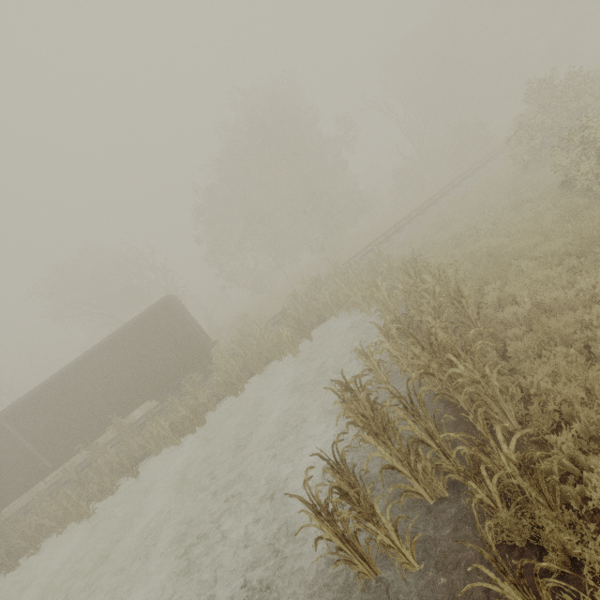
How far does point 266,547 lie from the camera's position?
597 cm

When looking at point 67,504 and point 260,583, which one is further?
point 67,504

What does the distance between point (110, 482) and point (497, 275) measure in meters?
16.6

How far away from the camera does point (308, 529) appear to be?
5695mm

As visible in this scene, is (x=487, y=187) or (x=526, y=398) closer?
(x=526, y=398)

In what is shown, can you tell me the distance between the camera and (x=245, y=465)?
8.95 m

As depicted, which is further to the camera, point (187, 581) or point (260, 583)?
point (187, 581)

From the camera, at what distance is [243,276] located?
96.2ft

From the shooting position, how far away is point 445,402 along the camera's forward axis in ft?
20.1

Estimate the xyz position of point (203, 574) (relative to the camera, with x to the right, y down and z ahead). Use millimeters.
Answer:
(-2055, 5863, 6414)

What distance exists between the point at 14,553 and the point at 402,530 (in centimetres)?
1750

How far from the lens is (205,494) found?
8977 millimetres

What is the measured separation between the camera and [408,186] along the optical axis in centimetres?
2925

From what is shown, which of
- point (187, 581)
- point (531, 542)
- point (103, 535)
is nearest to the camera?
point (531, 542)

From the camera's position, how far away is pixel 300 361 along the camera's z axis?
42.6ft

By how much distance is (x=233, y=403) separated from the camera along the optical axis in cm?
1373

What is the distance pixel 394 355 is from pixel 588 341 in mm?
3384

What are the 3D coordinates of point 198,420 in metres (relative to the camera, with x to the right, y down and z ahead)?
(-4.40, 5.21, 12.98)

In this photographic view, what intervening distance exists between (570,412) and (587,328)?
2117mm

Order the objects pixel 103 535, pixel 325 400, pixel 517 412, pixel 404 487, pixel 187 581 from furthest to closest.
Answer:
pixel 103 535
pixel 325 400
pixel 187 581
pixel 517 412
pixel 404 487

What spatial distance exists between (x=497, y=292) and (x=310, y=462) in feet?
20.1

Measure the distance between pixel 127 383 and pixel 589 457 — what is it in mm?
17133

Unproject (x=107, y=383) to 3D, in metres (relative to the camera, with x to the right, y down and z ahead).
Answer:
(-9.74, 4.24, 15.16)
